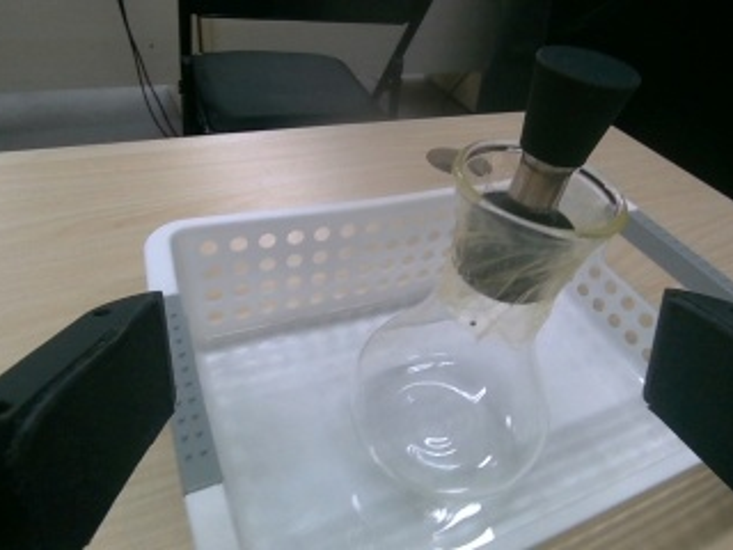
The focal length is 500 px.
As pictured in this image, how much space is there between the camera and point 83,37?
1.224 m

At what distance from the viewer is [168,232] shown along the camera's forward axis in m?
0.216

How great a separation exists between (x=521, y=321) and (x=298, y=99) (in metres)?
0.936

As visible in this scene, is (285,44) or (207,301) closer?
(207,301)

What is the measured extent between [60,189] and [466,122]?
383 mm

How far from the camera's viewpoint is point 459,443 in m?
0.198

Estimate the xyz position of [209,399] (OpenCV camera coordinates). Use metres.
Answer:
(-0.077, 0.061, 0.241)

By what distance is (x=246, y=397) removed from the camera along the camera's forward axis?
0.802 feet

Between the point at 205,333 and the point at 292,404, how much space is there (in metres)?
0.060

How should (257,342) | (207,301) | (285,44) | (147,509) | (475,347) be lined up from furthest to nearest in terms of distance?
(285,44), (257,342), (207,301), (147,509), (475,347)

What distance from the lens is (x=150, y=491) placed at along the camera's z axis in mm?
209

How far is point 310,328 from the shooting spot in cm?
28.3

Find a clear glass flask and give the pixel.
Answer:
(454, 388)

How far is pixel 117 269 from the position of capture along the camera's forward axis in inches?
11.84

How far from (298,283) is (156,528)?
0.129 m

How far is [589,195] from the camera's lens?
0.517ft

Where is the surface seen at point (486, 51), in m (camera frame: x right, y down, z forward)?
(0.462, -0.859, 1.912)

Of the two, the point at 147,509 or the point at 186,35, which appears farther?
the point at 186,35
